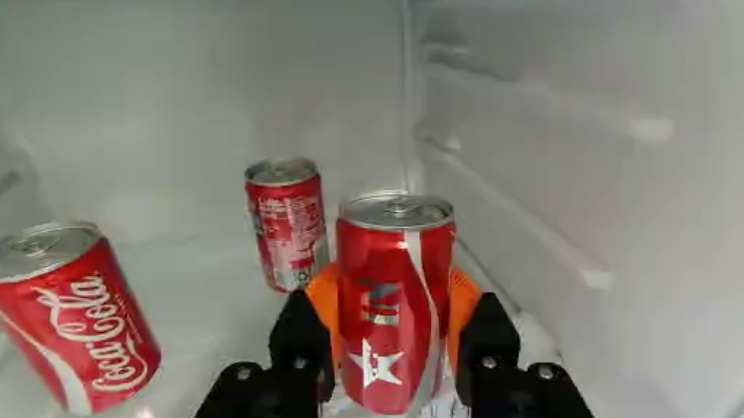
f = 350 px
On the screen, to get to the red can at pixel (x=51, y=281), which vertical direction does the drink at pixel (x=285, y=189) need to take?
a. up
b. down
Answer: b
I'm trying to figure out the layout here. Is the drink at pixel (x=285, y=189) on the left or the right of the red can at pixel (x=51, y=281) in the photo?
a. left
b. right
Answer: b
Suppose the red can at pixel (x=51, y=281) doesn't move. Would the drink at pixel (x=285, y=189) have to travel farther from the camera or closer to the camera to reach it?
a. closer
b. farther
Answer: a
